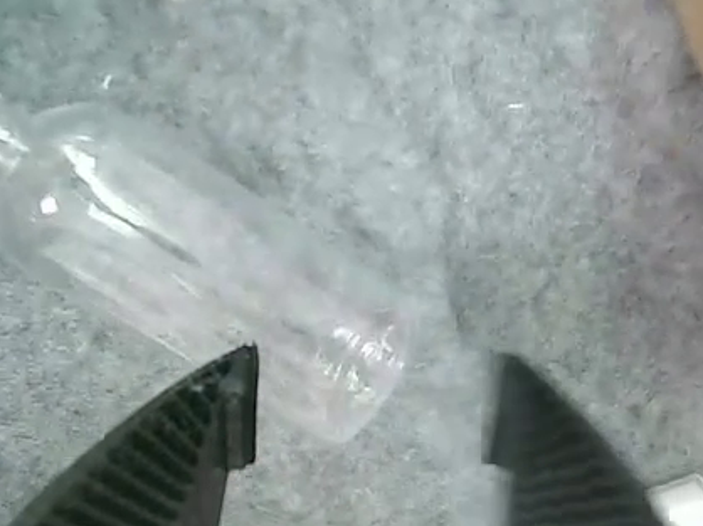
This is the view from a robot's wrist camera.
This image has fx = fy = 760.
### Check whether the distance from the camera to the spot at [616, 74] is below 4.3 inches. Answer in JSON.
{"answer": false}

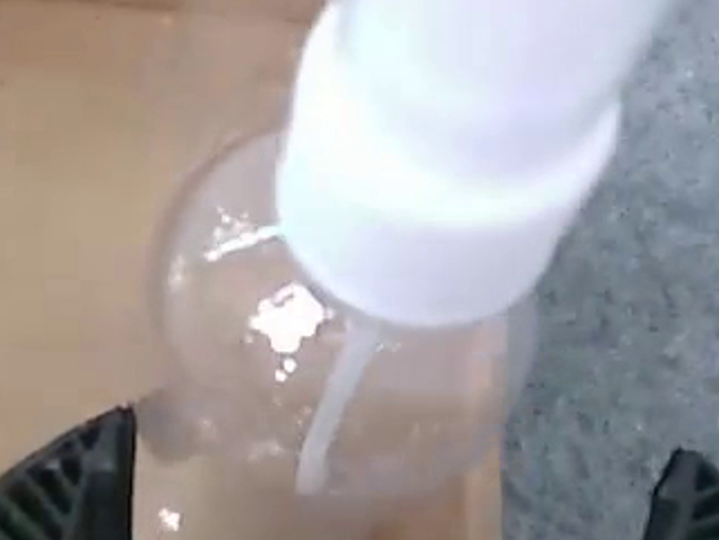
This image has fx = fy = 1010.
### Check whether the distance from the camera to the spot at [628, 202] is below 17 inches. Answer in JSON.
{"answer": true}

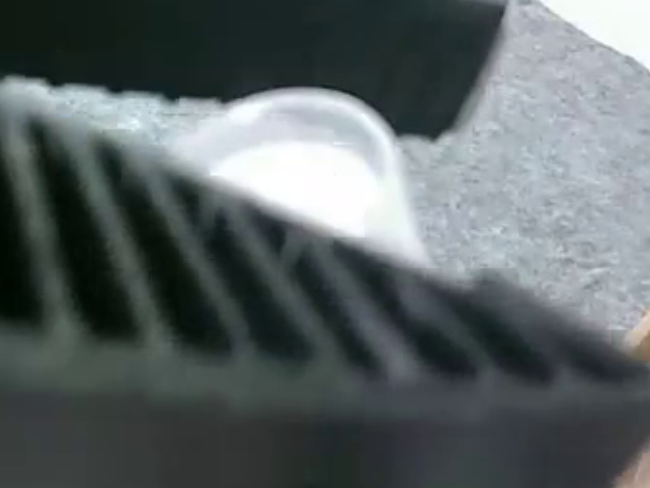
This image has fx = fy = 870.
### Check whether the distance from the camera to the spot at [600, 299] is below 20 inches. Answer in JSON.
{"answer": true}

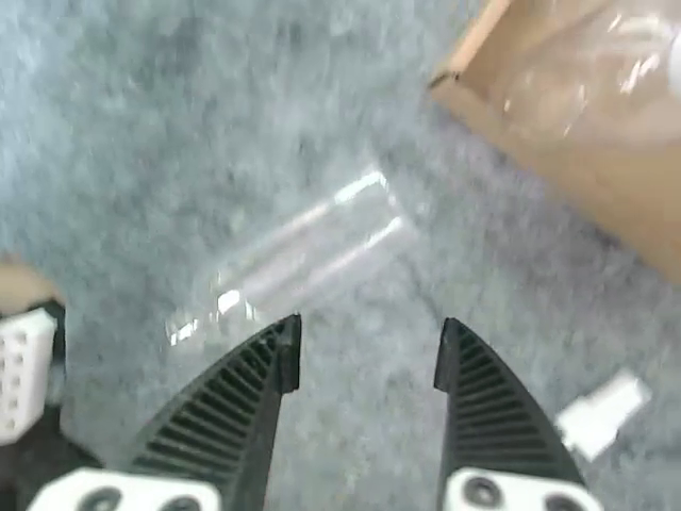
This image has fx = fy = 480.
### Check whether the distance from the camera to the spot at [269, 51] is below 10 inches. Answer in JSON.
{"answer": true}

